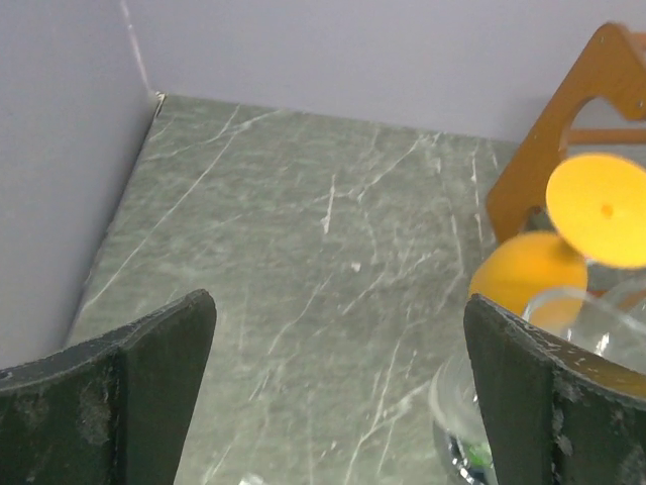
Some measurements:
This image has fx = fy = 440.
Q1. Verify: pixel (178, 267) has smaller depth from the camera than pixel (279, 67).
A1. yes

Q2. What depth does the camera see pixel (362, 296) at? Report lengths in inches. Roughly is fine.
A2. 22 in

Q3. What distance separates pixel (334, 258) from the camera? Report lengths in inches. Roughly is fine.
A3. 23 in

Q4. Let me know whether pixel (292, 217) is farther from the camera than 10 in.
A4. yes

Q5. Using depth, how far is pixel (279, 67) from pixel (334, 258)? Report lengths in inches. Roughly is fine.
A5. 12 in

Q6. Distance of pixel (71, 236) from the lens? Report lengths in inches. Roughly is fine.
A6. 21 in

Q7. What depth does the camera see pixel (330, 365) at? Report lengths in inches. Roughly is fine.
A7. 20 in

